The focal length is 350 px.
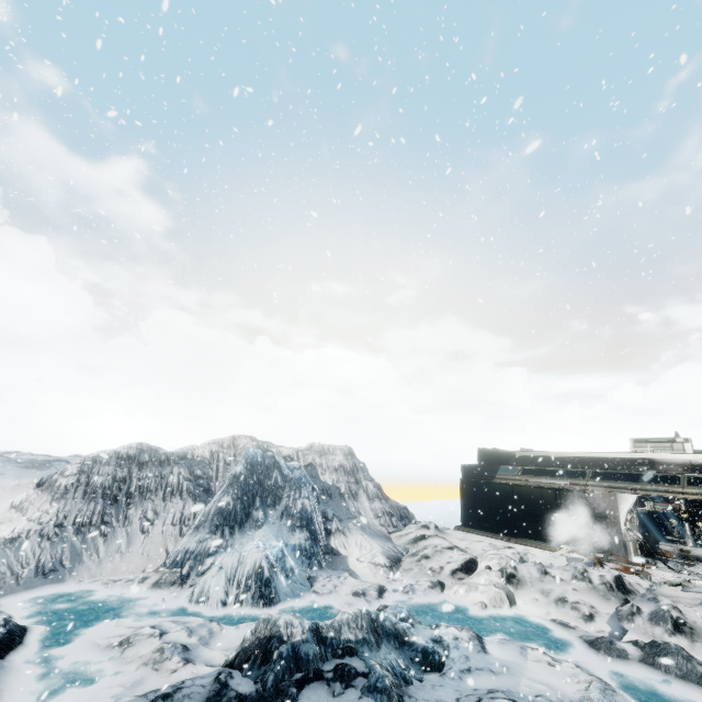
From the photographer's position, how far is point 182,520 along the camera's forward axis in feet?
56.9

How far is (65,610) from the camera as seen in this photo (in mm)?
11367

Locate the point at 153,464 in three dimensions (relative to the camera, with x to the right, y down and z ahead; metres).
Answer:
(-10.79, 6.19, 19.12)

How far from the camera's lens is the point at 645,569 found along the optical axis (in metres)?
13.4

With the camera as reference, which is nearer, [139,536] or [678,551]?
[139,536]

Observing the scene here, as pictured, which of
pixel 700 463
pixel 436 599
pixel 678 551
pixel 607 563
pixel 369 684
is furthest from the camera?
pixel 678 551

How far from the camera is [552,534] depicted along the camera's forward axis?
57.7 feet

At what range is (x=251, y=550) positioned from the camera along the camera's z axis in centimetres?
1348

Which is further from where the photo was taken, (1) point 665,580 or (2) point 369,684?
(1) point 665,580

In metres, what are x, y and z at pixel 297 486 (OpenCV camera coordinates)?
(-2.93, 7.46, 19.33)

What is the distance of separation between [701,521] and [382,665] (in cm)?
2037

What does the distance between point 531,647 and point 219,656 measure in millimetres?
8328

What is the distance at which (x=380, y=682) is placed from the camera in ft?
23.2

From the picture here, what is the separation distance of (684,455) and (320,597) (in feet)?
58.0

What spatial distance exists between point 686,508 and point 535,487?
8.21 meters

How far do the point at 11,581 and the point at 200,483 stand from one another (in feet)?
27.5

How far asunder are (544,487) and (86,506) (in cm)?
2232

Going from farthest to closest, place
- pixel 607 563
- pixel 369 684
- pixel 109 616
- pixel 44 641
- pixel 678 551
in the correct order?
pixel 678 551, pixel 607 563, pixel 109 616, pixel 44 641, pixel 369 684

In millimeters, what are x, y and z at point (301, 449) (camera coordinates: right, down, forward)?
(-3508, 6900, 24672)

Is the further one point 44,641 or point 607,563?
point 607,563

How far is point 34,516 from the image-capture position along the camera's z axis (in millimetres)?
15008

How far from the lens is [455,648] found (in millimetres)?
9281

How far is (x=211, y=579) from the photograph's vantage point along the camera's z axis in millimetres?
12242
